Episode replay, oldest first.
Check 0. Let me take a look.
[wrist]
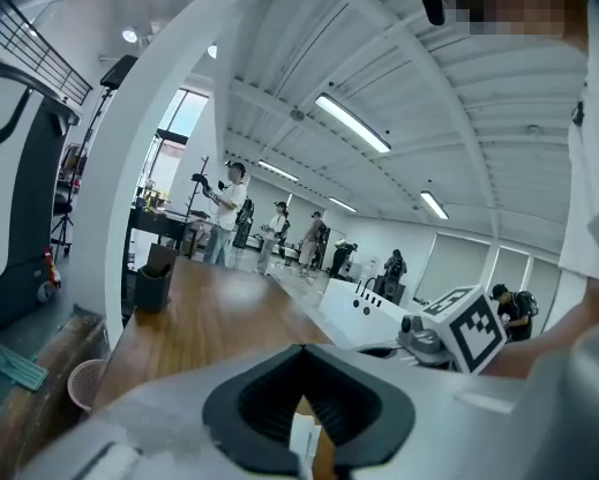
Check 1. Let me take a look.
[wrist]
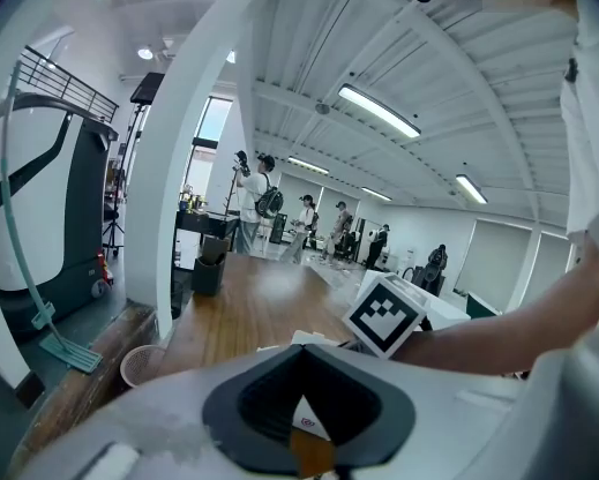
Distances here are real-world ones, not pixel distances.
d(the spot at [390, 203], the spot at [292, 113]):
12 ft
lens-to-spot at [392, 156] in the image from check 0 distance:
9 ft
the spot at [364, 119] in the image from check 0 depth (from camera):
7 ft
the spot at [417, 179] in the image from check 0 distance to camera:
9 ft
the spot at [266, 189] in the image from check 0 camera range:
16 ft
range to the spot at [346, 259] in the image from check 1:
15 ft
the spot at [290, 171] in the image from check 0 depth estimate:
15 ft
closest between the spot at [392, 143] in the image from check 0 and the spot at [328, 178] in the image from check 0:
the spot at [392, 143] in the image from check 0
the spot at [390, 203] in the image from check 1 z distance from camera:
15 ft
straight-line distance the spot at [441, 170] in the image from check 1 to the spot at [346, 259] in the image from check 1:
10 ft
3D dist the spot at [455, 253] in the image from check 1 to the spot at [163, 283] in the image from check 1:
17 ft
